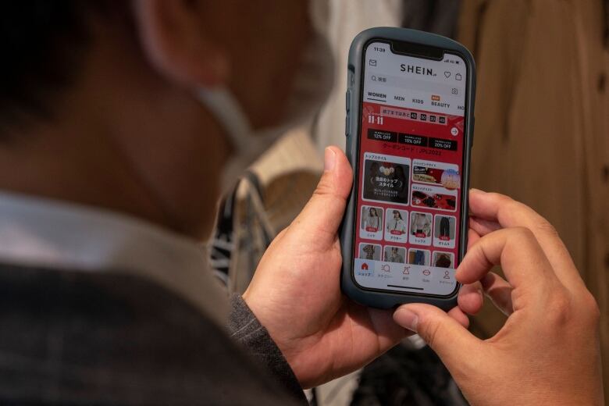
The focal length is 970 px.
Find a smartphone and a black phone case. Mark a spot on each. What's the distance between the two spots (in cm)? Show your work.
Smartphone: at (406, 168), depth ≈ 53.8 cm
Black phone case: at (354, 158), depth ≈ 53.0 cm
Difference in the image plane ≈ 3.0 cm
Depth difference = 53.8 − 53.0 = 0.8 cm
Distance = √(difference in the image plane² + depth difference²) = √(3.0² + 0.8²) = 3.1 cm
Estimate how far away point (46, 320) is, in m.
0.33
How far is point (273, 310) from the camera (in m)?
0.53
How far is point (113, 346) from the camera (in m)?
0.33
